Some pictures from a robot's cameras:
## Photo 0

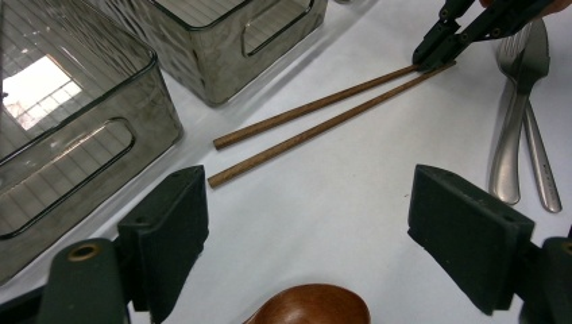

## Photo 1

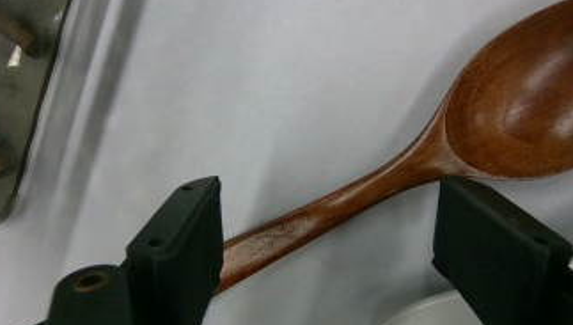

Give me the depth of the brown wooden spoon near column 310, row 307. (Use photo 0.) approx. 17cm
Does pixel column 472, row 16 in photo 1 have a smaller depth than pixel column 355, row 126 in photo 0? yes
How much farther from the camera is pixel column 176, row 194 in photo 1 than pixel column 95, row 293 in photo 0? 4cm
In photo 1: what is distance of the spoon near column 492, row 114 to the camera approx. 10cm
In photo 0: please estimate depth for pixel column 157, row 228 approx. 7cm
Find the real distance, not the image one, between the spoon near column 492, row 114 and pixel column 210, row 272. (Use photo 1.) approx. 8cm
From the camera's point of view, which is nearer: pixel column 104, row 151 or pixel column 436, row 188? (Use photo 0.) pixel column 436, row 188
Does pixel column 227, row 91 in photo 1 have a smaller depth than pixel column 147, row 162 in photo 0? yes
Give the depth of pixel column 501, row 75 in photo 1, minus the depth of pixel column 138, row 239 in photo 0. 4cm
